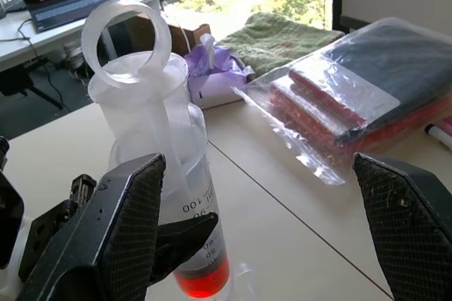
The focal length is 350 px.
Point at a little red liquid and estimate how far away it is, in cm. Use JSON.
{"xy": [205, 284], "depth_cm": 20.6}
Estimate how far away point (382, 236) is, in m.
0.085
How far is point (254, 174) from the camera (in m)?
0.432
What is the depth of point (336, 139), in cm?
40.2
